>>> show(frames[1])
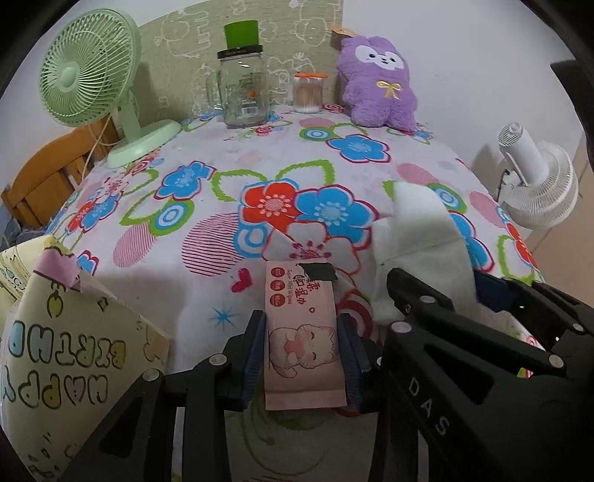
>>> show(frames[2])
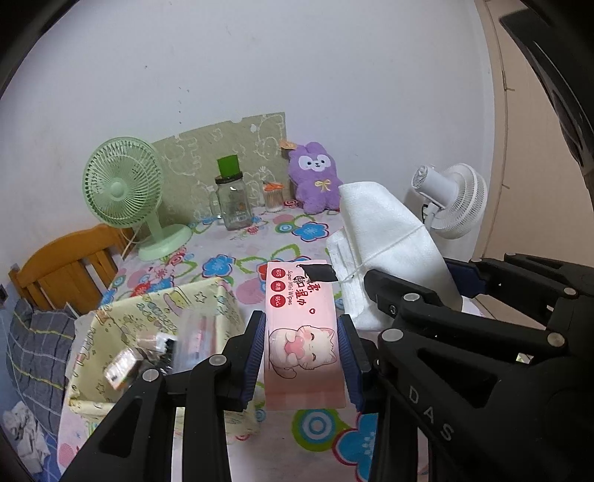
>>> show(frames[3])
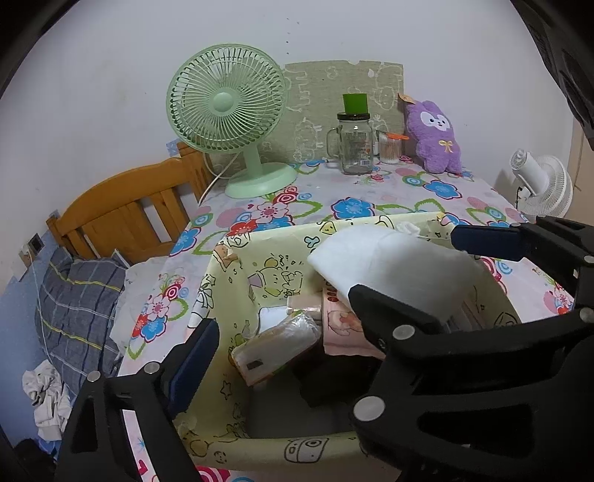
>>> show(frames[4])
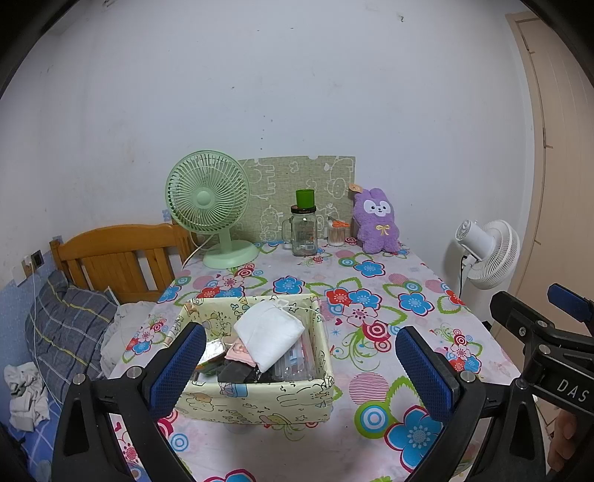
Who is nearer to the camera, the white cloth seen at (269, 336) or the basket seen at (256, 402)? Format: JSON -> {"value": "basket"}
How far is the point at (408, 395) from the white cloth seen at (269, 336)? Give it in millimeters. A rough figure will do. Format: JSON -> {"value_mm": 210}
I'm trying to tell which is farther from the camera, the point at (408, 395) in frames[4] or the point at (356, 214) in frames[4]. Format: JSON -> {"value": "point at (356, 214) in frames[4]"}
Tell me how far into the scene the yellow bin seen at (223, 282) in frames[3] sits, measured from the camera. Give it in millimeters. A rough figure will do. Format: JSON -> {"value_mm": 163}
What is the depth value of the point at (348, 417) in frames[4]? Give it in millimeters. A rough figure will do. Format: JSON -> {"value_mm": 233}
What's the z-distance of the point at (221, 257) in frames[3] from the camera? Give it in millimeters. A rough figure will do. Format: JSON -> {"value_mm": 170}
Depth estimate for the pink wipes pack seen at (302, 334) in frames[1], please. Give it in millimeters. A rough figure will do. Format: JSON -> {"value_mm": 114}
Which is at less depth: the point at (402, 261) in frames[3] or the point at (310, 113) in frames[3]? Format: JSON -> {"value": "point at (402, 261) in frames[3]"}
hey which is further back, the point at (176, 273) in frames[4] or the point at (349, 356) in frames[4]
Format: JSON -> {"value": "point at (176, 273) in frames[4]"}
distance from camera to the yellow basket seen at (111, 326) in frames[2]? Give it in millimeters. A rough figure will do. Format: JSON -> {"value_mm": 223}
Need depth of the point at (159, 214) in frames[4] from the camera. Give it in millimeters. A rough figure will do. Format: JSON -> {"value_mm": 708}
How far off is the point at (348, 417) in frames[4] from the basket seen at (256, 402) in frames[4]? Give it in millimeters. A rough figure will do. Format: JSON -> {"value_mm": 125}
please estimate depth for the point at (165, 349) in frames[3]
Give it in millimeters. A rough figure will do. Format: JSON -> {"value_mm": 212}
